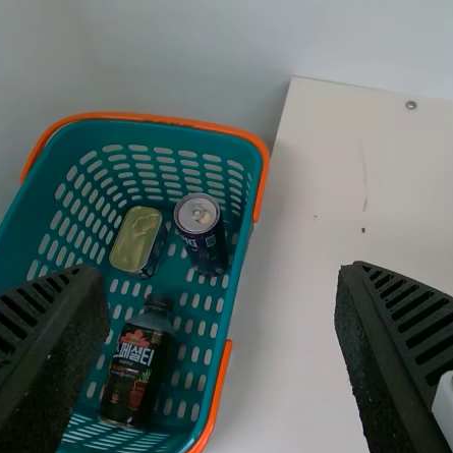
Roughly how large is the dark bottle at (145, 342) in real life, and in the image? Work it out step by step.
Real size ≈ 15.7 cm
Edge pixels: (120, 422), (161, 296)
Apparent size = √((161 - 120)² + (422 - 296)²) = 133 px
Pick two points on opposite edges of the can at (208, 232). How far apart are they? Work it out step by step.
Real size ≈ 5.1 cm
Edge pixels: (182, 238), (224, 230)
Apparent size = √((224 - 182)² + (238 - 230)²) = 43 px
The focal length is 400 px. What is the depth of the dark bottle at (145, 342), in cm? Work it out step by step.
Depth = focal length × real size / apparent size = 400 × 15.7 / 133 = 47.2 cm
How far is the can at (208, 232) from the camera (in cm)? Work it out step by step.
Depth = focal length × real size / apparent size = 400 × 5.1 / 43 = 47.4 cm
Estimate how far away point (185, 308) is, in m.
0.58
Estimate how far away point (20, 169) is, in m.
0.55
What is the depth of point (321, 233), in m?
0.47
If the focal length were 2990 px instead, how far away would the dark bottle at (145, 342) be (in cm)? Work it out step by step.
Depth = focal length × real size / apparent size = 2990 × 15.7 / 133 = 353.0 cm
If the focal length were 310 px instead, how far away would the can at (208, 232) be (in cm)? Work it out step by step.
Depth = focal length × real size / apparent size = 310 × 5.1 / 43 = 36.8 cm
